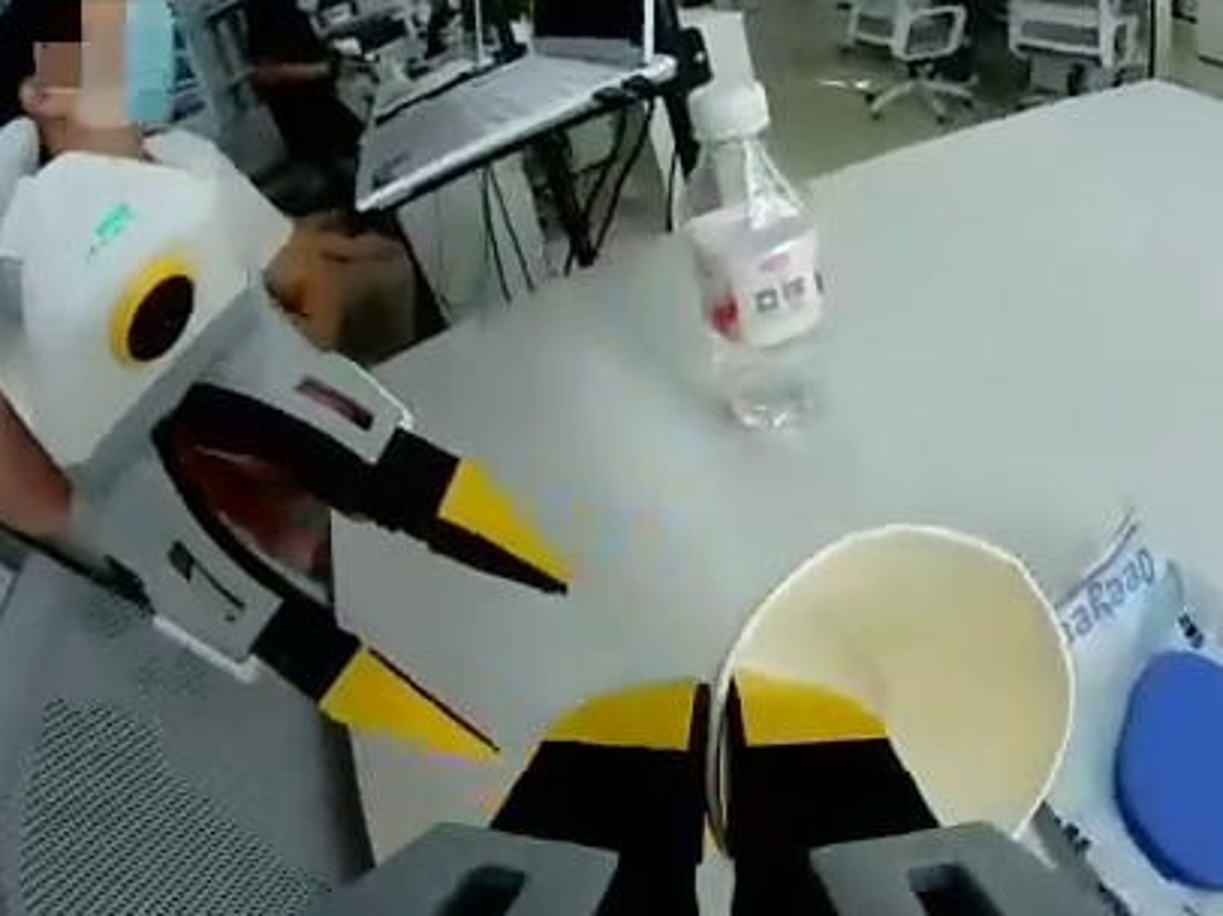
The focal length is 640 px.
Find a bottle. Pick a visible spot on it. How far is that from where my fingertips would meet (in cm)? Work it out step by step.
Where the fingertips would meet: pixel (749, 652), depth ≈ 12.8 cm
Bottle: pixel (745, 227), depth ≈ 25.3 cm
Ahead = object depth − fingertip depth = 25.3 − 12.8 = 12.5 cm
Right of the fingertips ≈ 0.9 cm
Down from the fingertips ≈ -12.2 cm
Distance = √(ahead² + right² + down²) = √(12.5² + 0.9² + (-12.2)²) = 17.5 cm
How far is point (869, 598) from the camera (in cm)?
11.2
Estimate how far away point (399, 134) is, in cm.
53.0
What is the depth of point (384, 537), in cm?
32.7
